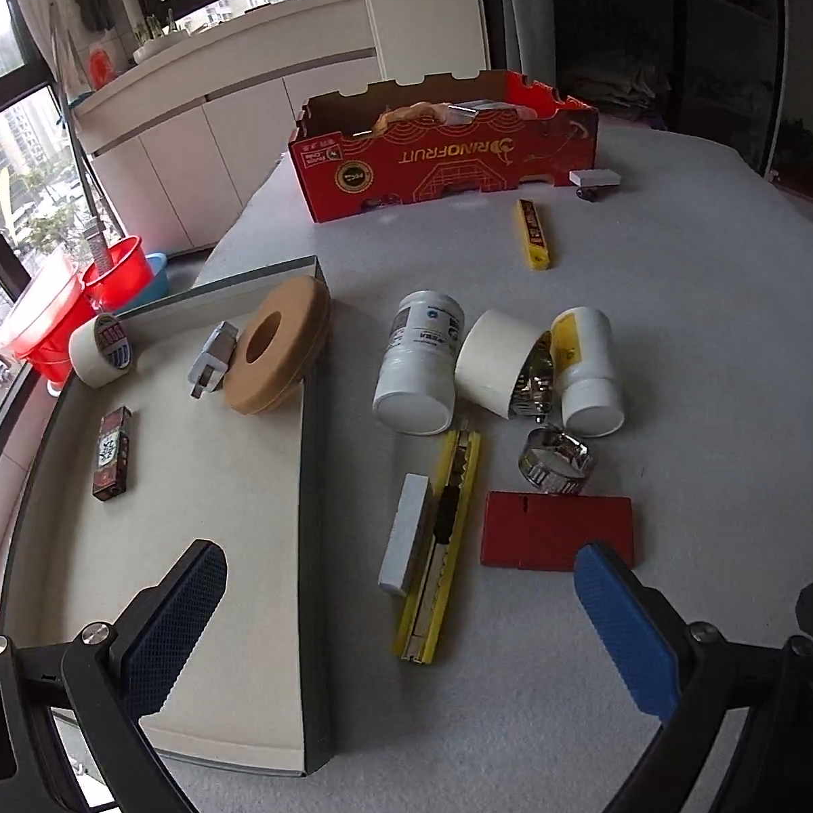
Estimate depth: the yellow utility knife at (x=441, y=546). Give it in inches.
Roughly 6.7 in.
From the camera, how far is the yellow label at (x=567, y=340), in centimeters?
Approximately 19.3 cm.
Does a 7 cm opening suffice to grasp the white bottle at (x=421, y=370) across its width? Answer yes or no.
yes
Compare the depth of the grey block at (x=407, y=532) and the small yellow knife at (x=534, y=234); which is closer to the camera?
The grey block, by the look of it.
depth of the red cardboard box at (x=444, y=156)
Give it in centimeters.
31.7 cm from the camera.
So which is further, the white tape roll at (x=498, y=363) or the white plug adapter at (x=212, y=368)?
It's the white plug adapter.
